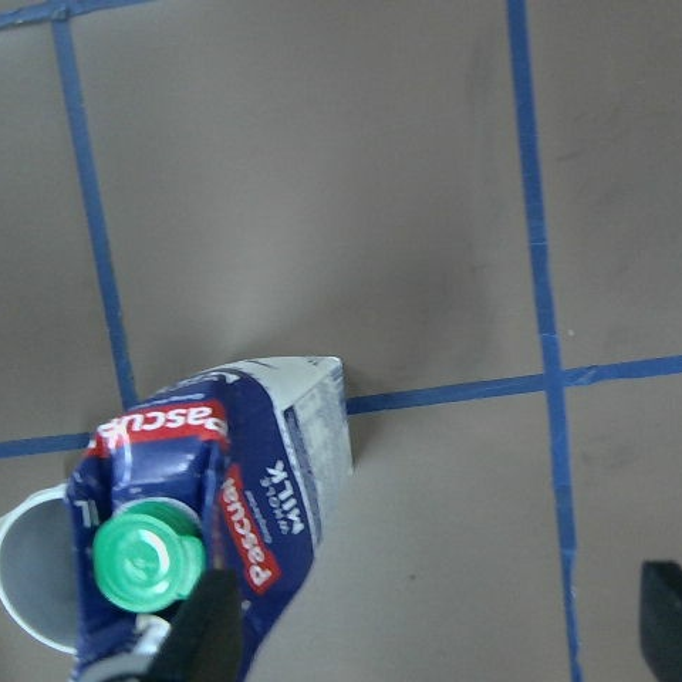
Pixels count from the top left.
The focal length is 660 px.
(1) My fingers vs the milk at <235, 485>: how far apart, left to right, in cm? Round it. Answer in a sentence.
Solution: The TCP must translate sideways to align with the milk at <235, 485>, by 6 centimetres left.
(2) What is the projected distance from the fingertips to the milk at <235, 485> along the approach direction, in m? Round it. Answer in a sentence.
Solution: Along the tool axis, the milk at <235, 485> sits beyond the tool tip by 0.07 metres.
